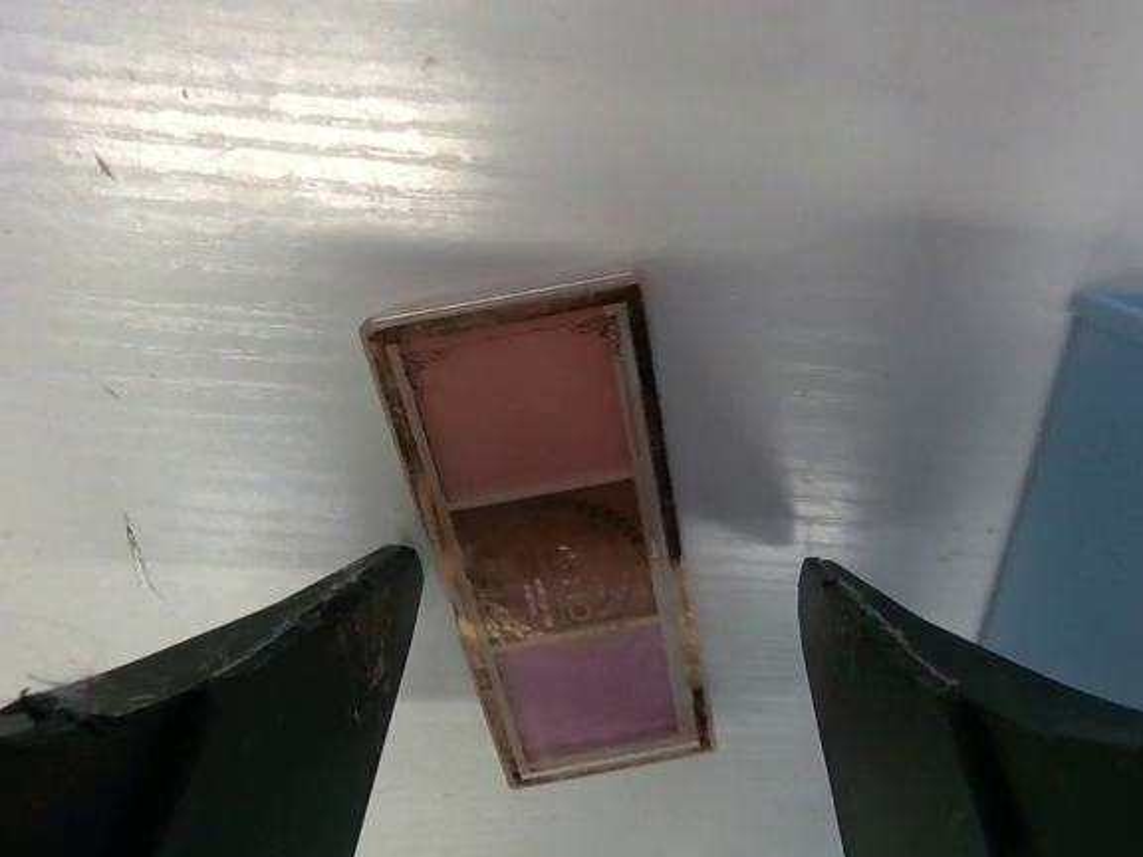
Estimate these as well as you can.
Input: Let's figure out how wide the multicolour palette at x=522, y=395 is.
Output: 0.045 m
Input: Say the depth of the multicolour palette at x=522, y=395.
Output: 0.135 m
